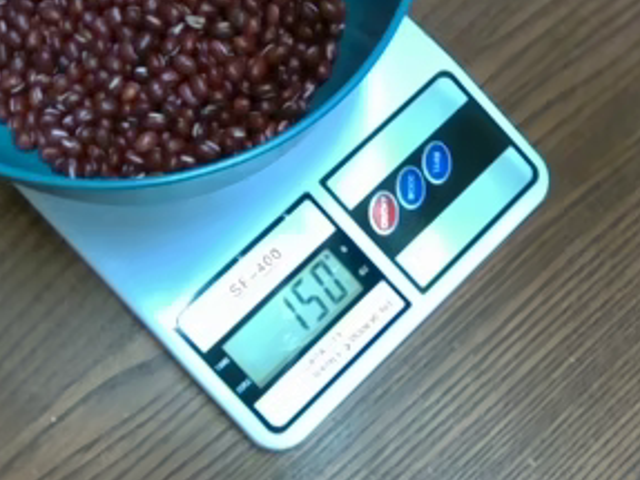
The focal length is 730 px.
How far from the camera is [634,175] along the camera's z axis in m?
0.307

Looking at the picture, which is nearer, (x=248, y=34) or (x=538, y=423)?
(x=248, y=34)

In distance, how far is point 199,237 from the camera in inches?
10.09

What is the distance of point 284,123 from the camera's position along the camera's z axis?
0.235 meters

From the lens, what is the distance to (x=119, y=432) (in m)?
0.255

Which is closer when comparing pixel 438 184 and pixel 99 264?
pixel 99 264

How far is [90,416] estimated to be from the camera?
255 mm

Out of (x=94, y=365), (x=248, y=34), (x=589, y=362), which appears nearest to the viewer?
(x=248, y=34)

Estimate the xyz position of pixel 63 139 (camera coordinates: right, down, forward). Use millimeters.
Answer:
(-82, -32, 230)

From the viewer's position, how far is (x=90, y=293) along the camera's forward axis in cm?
26.8

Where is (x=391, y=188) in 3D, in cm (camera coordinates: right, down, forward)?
(2.6, -1.8, 27.2)

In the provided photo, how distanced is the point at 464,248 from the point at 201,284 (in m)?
0.098

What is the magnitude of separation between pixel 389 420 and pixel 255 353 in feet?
0.189

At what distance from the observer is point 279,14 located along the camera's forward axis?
0.242m

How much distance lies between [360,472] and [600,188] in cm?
15.1

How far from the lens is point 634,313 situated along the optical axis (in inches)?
11.45

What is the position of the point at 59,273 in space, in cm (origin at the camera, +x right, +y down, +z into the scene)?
(-9.8, 1.3, 26.8)

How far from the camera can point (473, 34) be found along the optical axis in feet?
1.037

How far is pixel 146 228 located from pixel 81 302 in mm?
40

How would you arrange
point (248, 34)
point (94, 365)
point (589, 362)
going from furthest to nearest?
point (589, 362)
point (94, 365)
point (248, 34)

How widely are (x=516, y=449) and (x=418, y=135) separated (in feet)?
0.405

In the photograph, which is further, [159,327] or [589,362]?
[589,362]

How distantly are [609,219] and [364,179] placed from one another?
106 mm
